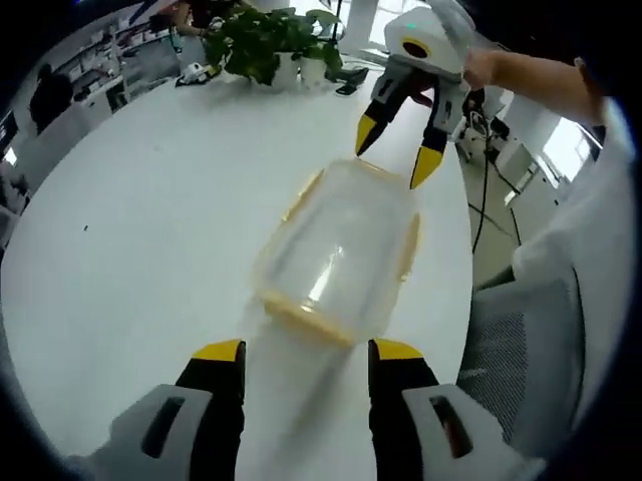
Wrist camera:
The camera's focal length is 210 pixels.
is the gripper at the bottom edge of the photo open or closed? it's open, with a gap between its two fingers.
does the spot at [248, 355] exceed 40cm in distance from the camera No
I'm wondering how far the spot at [173, 322] is from the yellow latch seen at [408, 246]. Approximately 29.8cm
Compare the spot at [303, 301] with the white table seen at [150, 200]: which one is closer to the camera? The spot at [303, 301]
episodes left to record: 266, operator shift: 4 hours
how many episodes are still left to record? there are 266 episodes left to record.
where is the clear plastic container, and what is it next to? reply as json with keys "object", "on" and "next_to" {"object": "clear plastic container", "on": "white table", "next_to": "yellow-tipped gripper"}
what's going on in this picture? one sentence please a fisheye view from a gripper shows a clear plastic container with yellowish edges on a white table, with a second yellow-tipped gripper held near it and green plants in the background.
